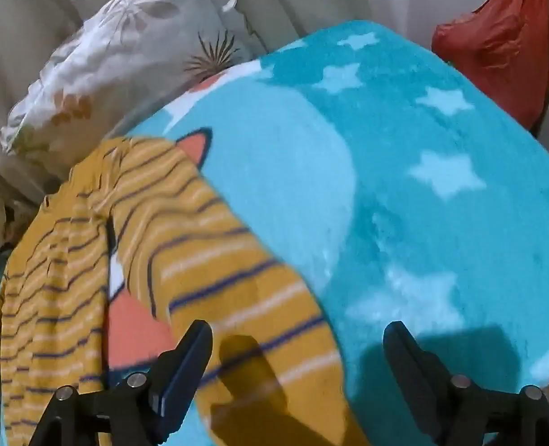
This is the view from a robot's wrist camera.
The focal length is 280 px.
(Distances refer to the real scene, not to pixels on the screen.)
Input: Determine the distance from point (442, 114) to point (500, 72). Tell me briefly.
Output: Somewhere around 0.255 m.
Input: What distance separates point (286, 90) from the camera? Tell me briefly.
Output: About 0.271 m.
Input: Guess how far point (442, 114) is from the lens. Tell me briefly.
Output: The depth is 0.193 m.
